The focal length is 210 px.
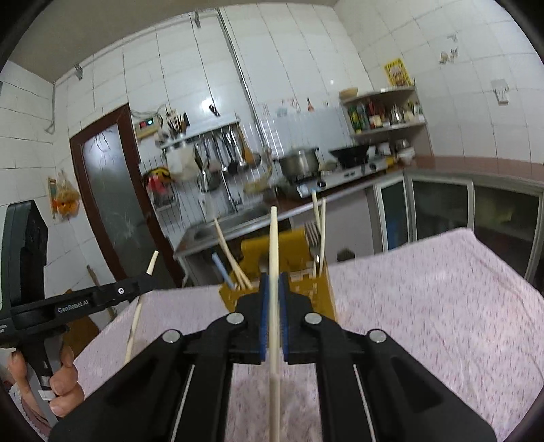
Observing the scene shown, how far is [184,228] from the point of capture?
58.29 inches

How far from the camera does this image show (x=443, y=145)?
122.4 centimetres

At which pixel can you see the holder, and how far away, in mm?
[326, 299], 249 mm

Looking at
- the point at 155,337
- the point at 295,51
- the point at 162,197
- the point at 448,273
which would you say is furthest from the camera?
the point at 295,51

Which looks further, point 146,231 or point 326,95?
point 326,95

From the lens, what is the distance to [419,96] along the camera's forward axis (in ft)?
3.983

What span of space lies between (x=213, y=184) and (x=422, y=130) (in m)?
1.828

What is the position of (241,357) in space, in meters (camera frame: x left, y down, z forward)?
(0.011, 0.049, 0.064)

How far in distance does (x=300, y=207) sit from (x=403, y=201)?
2.703ft

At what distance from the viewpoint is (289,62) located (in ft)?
4.659

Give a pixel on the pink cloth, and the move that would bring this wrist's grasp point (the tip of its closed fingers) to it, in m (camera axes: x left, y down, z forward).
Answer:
(425, 289), offset (-0.269, 0.080, 0.154)

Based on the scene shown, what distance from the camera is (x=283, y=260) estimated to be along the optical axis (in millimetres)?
325

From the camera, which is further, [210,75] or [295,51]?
[295,51]

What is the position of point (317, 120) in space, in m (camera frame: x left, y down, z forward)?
(-0.382, -0.865, 1.594)

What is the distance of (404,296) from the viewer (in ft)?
0.964

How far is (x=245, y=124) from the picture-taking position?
4.756 ft

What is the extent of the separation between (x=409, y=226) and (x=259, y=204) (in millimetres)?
1135

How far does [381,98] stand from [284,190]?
1.277 metres

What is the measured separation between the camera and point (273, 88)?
1.441 m
